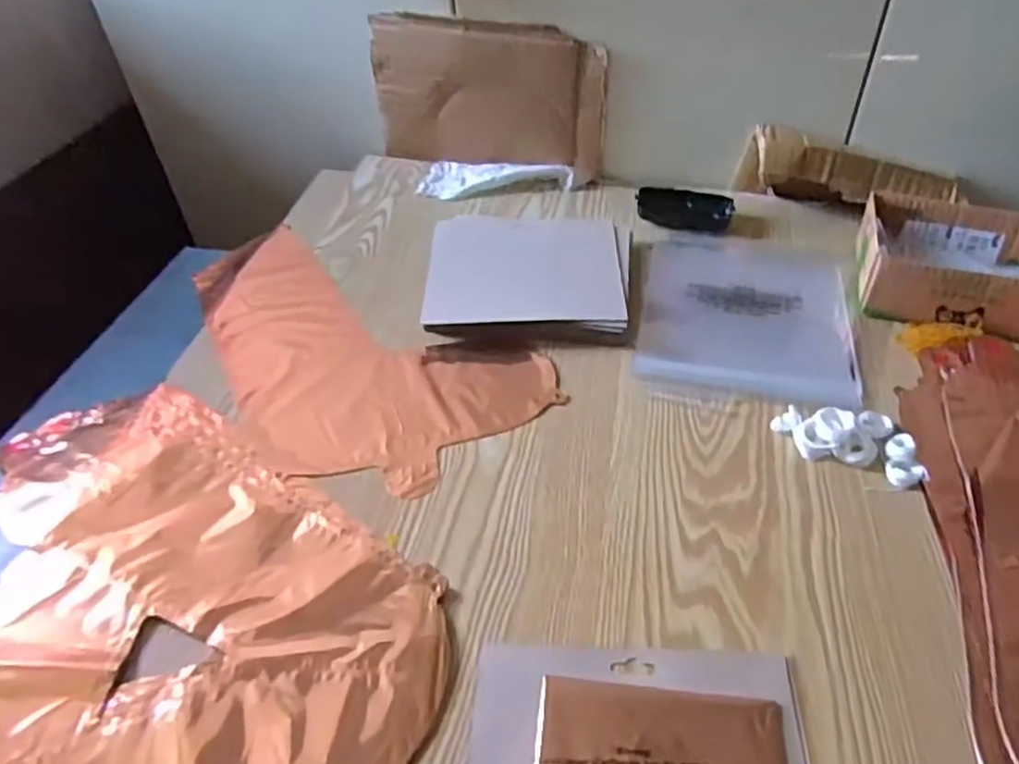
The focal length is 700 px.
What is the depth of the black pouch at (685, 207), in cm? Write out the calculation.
Edges: (636, 204), (733, 215)
True size ≈ 11.6 cm
Size in the image = sqrt((733 - 636)^2 + (215 - 204)^2) = 98 px
Distance = focal length * true size / size in the image = 700 * 11.6 / 98 = 82.9 cm
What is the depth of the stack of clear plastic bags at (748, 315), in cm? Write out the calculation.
Edges: (638, 316), (855, 340)
True size ≈ 21.3 cm
Size in the image = sqrt((855 - 638)^2 + (340 - 316)^2) = 218 px
Distance = focal length * true size / size in the image = 700 * 21.3 / 218 = 68.4 cm
